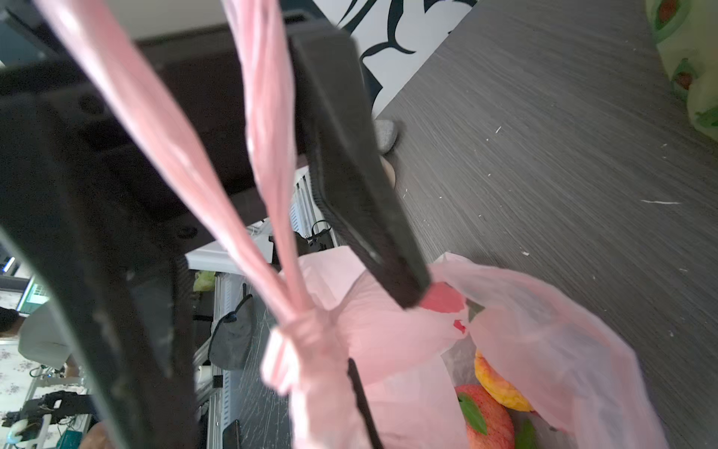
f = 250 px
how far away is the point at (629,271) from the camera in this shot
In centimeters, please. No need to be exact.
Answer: 24 centimeters
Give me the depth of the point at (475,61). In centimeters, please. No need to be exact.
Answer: 43 centimeters
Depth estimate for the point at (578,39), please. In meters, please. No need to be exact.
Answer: 0.33 meters
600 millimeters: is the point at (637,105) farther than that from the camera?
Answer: no
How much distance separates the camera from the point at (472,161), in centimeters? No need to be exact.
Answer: 38 centimeters
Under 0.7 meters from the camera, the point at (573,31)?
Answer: yes
